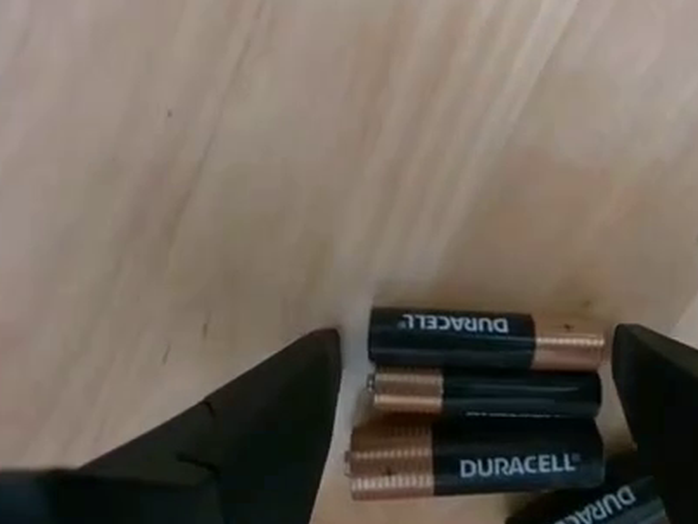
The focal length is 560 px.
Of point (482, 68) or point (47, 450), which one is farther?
point (47, 450)

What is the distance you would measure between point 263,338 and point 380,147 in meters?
0.043

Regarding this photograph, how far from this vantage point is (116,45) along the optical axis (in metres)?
0.096

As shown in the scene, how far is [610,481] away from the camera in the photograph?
0.103 metres

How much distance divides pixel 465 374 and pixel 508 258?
0.074 ft

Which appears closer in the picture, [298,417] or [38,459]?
[298,417]

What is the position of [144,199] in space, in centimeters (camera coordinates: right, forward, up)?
(-3.6, 10.4, 1.1)

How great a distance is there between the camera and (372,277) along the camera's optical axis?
10.4 cm

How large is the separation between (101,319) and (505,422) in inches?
3.08

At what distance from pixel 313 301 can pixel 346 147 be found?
29 millimetres

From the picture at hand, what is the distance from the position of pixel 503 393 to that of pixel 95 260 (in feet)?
0.256

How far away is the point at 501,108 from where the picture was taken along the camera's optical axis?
0.304ft

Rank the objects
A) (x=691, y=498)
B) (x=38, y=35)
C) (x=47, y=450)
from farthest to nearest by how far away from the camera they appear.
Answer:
(x=47, y=450), (x=38, y=35), (x=691, y=498)

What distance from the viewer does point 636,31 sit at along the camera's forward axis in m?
0.087

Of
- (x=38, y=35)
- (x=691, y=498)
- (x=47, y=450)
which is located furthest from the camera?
(x=47, y=450)

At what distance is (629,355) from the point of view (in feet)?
0.302

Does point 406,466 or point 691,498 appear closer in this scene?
point 691,498

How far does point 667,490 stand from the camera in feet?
0.269

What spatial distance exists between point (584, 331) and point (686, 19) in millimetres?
56

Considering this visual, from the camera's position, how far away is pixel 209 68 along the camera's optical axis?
96mm

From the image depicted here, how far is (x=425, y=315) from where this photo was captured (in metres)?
0.099

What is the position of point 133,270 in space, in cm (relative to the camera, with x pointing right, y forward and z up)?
(-3.9, 10.8, -0.2)

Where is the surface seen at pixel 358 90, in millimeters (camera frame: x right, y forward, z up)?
(2, 94, 29)
